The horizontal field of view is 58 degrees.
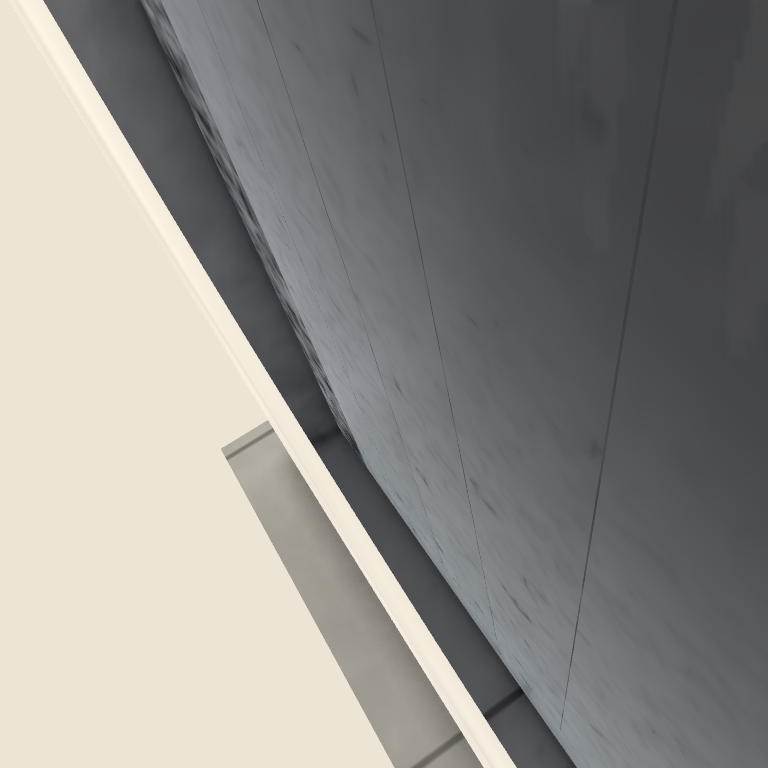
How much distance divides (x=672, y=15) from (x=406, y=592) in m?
1.002

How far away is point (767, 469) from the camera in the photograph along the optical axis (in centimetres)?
17.7

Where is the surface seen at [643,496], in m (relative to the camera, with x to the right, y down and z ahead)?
(0.095, 0.041, 0.252)

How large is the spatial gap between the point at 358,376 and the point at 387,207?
1.253ft

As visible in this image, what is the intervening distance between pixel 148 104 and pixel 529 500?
55.4 cm

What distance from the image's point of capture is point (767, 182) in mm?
128

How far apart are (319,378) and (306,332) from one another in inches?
7.35

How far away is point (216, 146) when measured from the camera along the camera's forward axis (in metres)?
0.699

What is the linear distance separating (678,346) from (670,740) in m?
0.327

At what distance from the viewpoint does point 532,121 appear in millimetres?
184

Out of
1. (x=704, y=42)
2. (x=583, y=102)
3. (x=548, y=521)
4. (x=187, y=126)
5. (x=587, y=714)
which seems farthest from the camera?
(x=187, y=126)

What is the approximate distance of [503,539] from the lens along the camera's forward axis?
1.680ft

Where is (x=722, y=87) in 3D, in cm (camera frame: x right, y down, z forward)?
(6.2, -5.4, 12.5)

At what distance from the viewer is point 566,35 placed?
0.506 ft

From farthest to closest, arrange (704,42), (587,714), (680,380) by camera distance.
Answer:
(587,714)
(680,380)
(704,42)

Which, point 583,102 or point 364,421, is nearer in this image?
point 583,102

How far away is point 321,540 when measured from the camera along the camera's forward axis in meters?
1.125

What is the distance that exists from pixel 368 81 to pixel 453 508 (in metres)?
0.438

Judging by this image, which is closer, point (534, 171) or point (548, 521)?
point (534, 171)

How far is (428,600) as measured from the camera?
1.038m

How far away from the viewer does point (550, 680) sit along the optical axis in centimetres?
68.3

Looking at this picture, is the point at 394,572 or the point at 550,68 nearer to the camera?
the point at 550,68

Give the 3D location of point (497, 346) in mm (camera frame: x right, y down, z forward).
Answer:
(49, -16, 301)
